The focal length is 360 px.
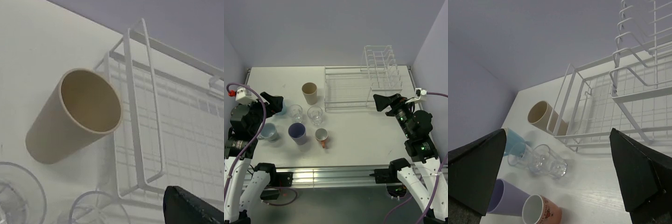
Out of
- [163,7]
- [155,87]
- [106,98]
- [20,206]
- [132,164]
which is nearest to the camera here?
[20,206]

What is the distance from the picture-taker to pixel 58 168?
49.8 cm

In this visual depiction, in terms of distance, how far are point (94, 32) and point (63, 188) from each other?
331 millimetres

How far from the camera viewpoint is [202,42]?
0.79 m

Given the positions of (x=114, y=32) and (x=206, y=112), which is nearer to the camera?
(x=114, y=32)

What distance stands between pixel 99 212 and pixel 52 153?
0.11 metres

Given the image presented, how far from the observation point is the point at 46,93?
21.76 inches

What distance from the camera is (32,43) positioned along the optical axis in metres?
0.59

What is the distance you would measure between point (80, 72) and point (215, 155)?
1.335 ft

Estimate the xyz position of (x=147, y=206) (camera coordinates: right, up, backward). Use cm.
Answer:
(5.7, -15.0, -56.2)

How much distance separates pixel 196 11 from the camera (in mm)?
717

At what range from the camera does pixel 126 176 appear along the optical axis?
56.9cm

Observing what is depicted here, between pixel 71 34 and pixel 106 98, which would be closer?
pixel 106 98

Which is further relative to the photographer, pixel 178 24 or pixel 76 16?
pixel 178 24

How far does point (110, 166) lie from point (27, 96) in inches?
6.57

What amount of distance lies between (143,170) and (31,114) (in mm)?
186

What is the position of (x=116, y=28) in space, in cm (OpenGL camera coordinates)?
(0.6, 16.5, -73.7)

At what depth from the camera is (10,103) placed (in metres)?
0.50

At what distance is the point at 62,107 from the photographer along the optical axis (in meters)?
0.39

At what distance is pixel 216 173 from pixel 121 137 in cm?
22.5

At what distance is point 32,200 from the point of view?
39.2 cm

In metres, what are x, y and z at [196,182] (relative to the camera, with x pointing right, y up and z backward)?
(0.152, -0.129, -0.655)

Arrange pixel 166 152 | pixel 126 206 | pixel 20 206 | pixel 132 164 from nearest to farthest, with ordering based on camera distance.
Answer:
pixel 20 206
pixel 126 206
pixel 132 164
pixel 166 152
